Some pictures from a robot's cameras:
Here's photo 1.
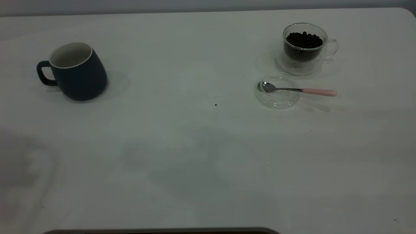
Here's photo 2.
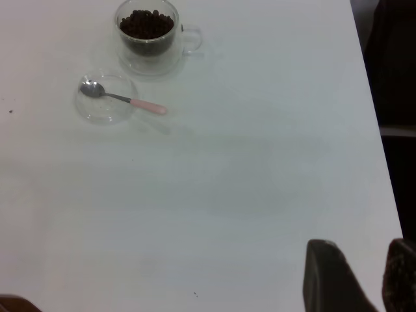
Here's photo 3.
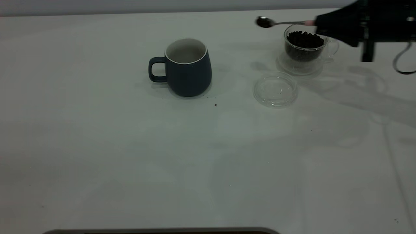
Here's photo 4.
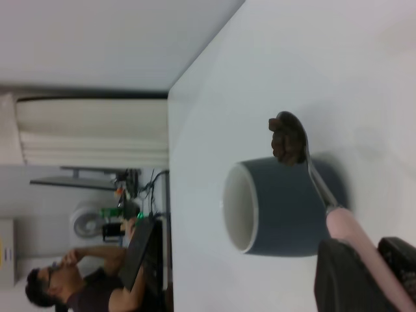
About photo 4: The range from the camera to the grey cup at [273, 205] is 305 millimetres.
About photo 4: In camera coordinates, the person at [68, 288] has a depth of 2031 millimetres.
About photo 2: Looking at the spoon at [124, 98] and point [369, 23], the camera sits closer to the spoon at [124, 98].
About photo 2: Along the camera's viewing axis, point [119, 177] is 500 millimetres out.
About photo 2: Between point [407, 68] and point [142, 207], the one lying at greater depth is point [407, 68].
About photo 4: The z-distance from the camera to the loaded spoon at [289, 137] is 194 millimetres.
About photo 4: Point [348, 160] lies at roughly 336 millimetres from the camera.
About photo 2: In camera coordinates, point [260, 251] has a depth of 465 millimetres.
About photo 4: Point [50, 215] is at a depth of 2545 millimetres.
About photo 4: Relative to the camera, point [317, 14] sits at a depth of 373 millimetres.
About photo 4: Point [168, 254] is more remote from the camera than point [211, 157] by 678 millimetres.
